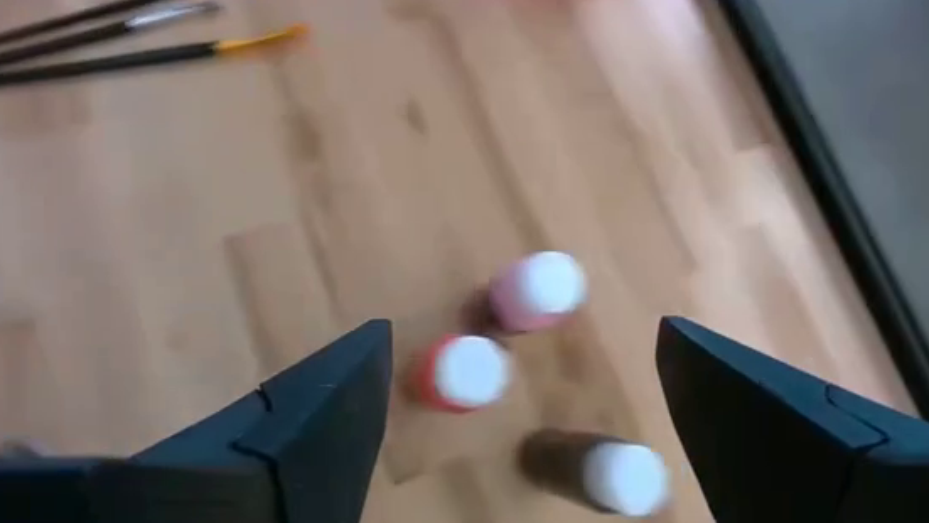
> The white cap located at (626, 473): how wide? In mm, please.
Approximately 35 mm.
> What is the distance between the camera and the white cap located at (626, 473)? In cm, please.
Approximately 21.8 cm.
